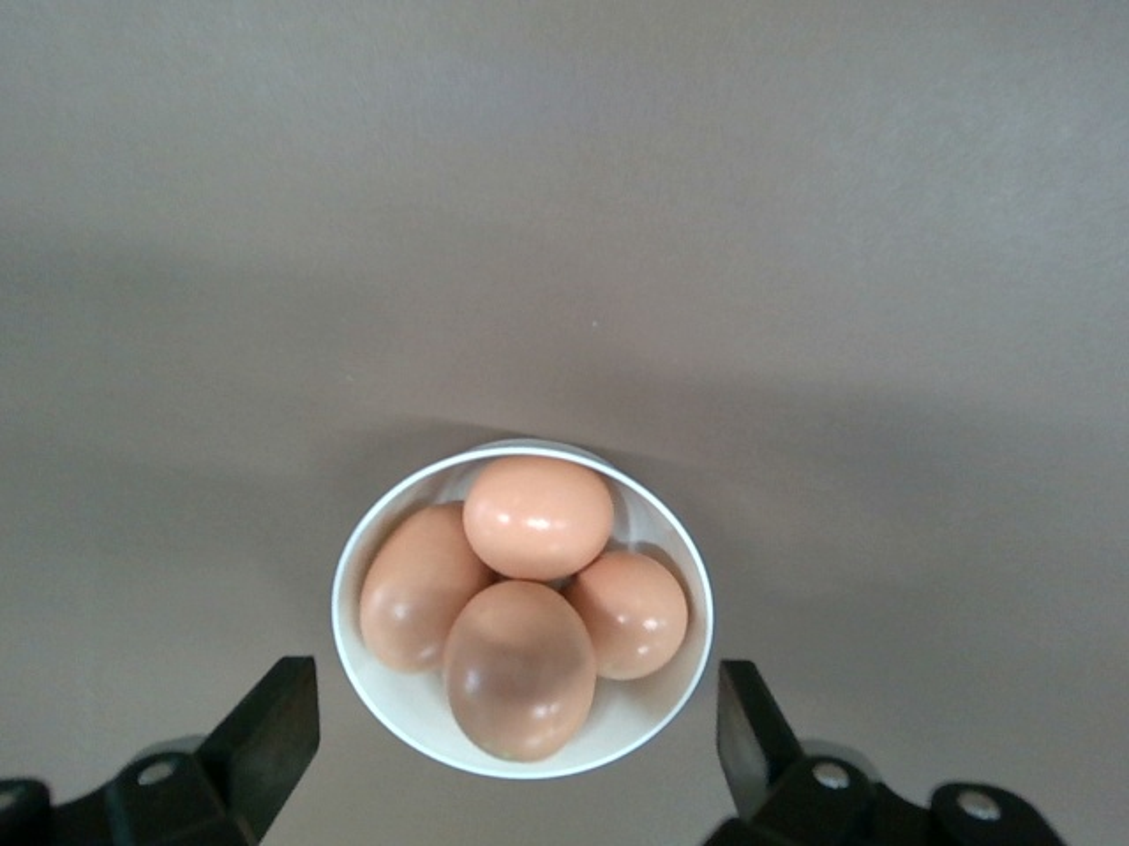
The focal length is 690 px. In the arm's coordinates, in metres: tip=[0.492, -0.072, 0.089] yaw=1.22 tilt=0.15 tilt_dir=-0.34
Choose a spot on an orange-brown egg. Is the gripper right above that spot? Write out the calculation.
Orange-brown egg: at (628, 600)
Spot straight below the gripper: (528, 614)
Gap right in the picture ~ 0.031 m
Gap up in the picture ~ -0.008 m (measured parallel to the ground, though from here the point appears above the landing spot)
Picture right, in the arm's axes = (cos(yaw), sin(yaw)) = (cos(1.22), sin(1.22)) = (0.344, 0.939)
Picture up, in the arm's axes = (-sin(yaw), cos(yaw)) = (-0.939, 0.344)
Move = gap right * picture right + gap up * picture up = 0.031 * (0.344, 0.939) + (-0.008) * (-0.939, 0.344) = (0.018, 0.026) m
New position = tip + move = (0.492, -0.072) + (0.018, 0.026) = (0.510, -0.046) m
Distance to move = sqrt(0.018**2 + 0.026**2) = 0.032 m
Lined up (within 0.02 m)? 0.032 >= 0.02, so no
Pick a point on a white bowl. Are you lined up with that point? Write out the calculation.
White bowl: at (632, 712)
Spot straight below the gripper: (528, 614)
Gap right in the picture ~ 0.033 m
Gap up in the picture ~ -0.054 m
Picture right, in the arm's axes = (cos(yaw), sin(yaw)) = (cos(1.22), sin(1.22)) = (0.344, 0.939)
Picture up, in the arm's axes = (-sin(yaw), cos(yaw)) = (-0.939, 0.344)
Move = gap right * picture right + gap up * picture up = 0.033 * (0.344, 0.939) + (-0.054) * (-0.939, 0.344) = (0.062, 0.012) m
New position = tip + move = (0.492, -0.072) + (0.062, 0.012) = (0.554, -0.060) m
Distance to move = sqrt(0.062**2 + 0.012**2) = 0.063 m
Lined up (within 0.02 m)? 0.063 >= 0.02, so no
